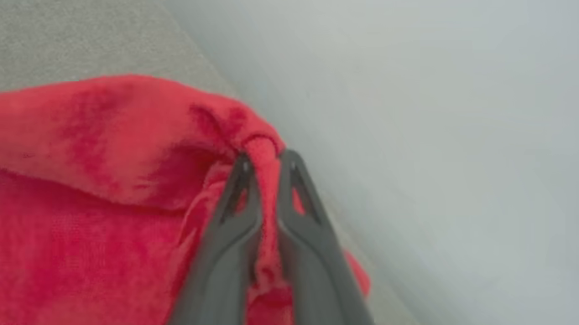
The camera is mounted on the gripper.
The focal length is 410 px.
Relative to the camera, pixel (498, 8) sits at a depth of 29.3 cm.
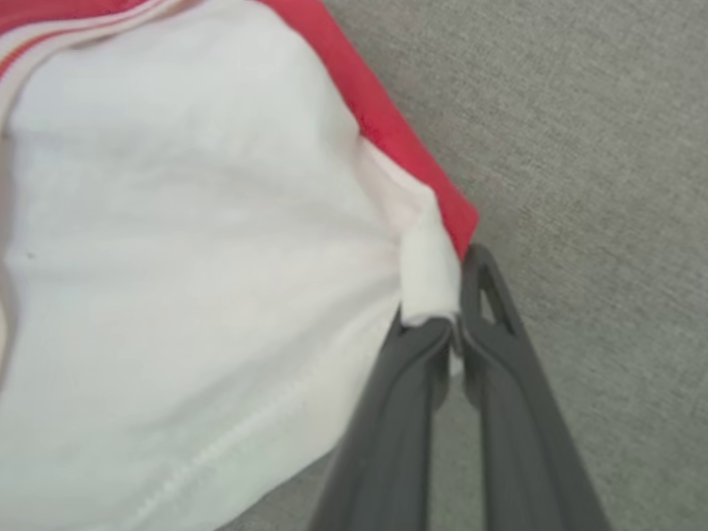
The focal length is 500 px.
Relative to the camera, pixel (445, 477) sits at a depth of 14.2 cm.
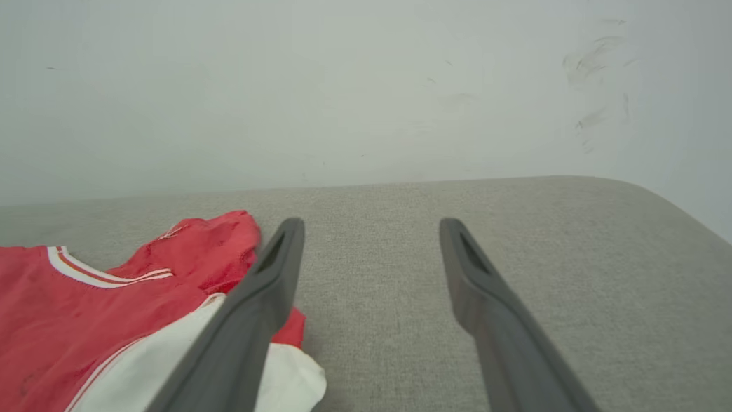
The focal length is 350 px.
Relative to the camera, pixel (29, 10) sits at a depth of 48.9 cm.
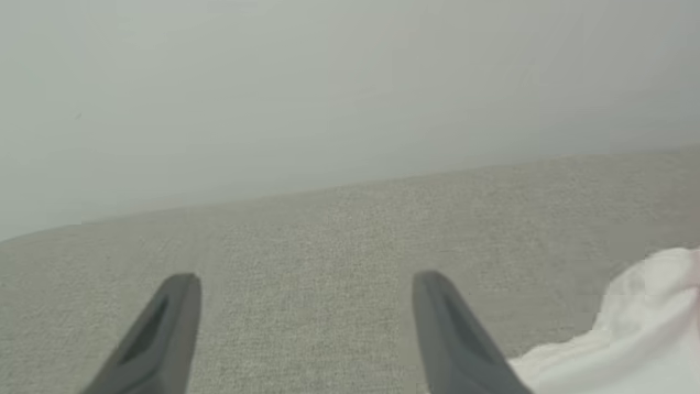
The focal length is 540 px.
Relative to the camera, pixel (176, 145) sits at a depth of 57.6 cm.
